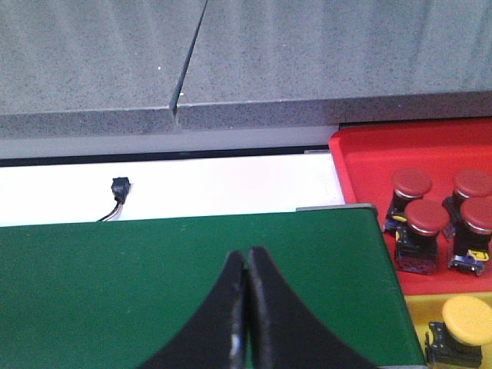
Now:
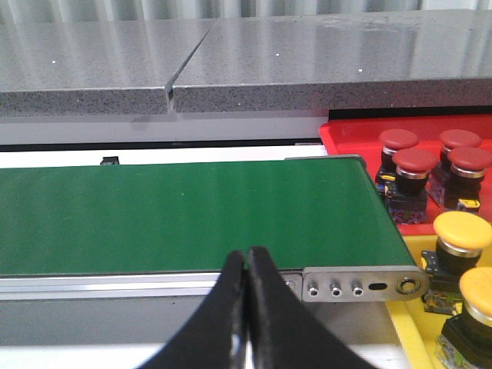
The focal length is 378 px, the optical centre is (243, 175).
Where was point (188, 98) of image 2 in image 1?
[194, 116]
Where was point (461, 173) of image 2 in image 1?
[472, 228]
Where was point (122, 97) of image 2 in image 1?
[126, 117]
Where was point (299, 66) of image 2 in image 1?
[308, 68]
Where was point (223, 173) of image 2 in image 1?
[236, 231]
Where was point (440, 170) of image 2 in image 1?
[451, 206]
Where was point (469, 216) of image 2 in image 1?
[476, 302]
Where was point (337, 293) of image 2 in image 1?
out of view
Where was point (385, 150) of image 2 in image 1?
[397, 191]
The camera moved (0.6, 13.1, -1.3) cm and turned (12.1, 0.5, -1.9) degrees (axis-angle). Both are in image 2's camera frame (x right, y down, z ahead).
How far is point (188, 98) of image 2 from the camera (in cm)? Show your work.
Match in image 1: (194, 116)
Lens distortion: small
With the camera's turn undone = (194, 116) rotated by (-12.1, -0.5, 1.9) degrees = (192, 195)
Disparity in y = 195 - 98 = 97 px
Pixels from centre = 195 - 175 = 20 px
Depth = (focal length * move down - pixels from centre * move ahead) / disparity = (378 * 13.1 - 20 * (-1.3)) / 97 = (4951.8 - (-26)) / 97 = 4977.8 / 97 = 51.3 cm
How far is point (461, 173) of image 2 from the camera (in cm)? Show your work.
Match in image 1: (472, 228)
Lens distortion: small
With the camera's turn undone = (472, 228) rotated by (-12.1, -0.5, 1.9) degrees = (477, 321)
Disparity in y = 321 - 173 = 148 px
Pixels from centre = 321 - 175 = 146 px
Depth = (focal length * move down - pixels from centre * move ahead) / disparity = (378 * 13.1 - 146 * (-1.3)) / 148 = (4951.8 - (-189.8)) / 148 = 5141.6 / 148 = 34.7 cm
